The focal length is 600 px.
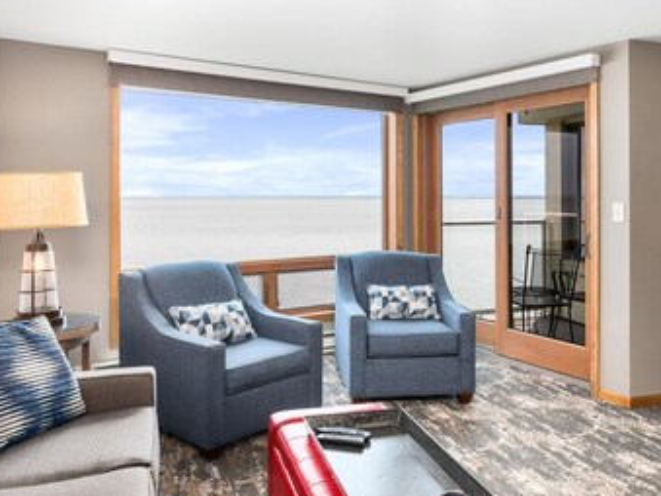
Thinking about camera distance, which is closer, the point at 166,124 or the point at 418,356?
the point at 418,356

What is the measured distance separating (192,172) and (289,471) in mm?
3118

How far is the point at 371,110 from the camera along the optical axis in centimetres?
515

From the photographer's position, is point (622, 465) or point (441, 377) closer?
point (622, 465)

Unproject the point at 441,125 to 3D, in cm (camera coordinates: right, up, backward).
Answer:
(100, 109, -536)

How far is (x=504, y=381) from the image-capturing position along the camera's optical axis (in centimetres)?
422

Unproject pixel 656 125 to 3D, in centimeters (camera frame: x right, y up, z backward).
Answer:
(206, 77, -374)

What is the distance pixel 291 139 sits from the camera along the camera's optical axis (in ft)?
17.0

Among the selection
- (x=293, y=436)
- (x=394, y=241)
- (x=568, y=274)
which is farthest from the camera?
(x=394, y=241)

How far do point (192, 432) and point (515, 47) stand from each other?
10.0 feet

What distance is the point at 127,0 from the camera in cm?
306

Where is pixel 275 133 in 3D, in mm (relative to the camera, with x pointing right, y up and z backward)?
(-452, 961, -5117)

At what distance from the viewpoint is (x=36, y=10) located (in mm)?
3228

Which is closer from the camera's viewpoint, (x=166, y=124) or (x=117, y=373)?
(x=117, y=373)

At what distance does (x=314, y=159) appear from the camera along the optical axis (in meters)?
5.27

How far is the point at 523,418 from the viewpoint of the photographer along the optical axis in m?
3.51

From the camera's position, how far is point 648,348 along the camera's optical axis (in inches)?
147

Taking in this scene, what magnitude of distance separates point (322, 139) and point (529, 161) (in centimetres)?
179

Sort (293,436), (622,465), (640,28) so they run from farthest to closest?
(640,28) > (622,465) > (293,436)

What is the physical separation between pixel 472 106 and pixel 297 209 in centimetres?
170

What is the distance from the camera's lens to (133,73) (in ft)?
13.4

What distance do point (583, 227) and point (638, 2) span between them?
159 cm

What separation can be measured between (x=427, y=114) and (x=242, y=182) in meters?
1.78
